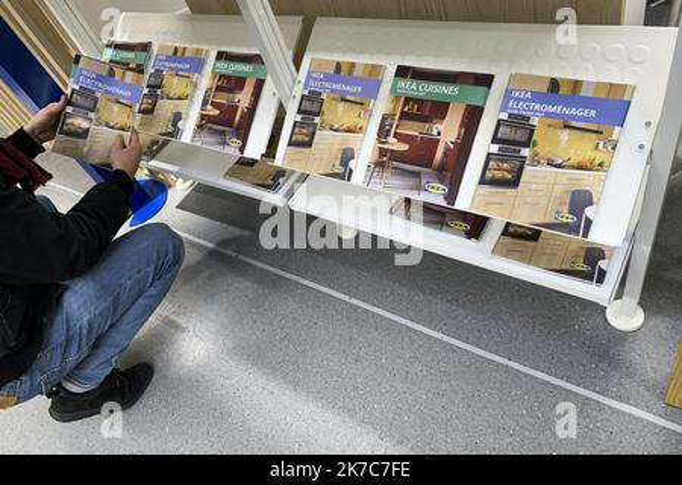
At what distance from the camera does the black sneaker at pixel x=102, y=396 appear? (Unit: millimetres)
~1521 millimeters
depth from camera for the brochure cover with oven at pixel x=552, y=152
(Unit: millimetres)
~1109 millimeters
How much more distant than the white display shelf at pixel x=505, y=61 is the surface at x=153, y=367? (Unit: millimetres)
~510 millimeters
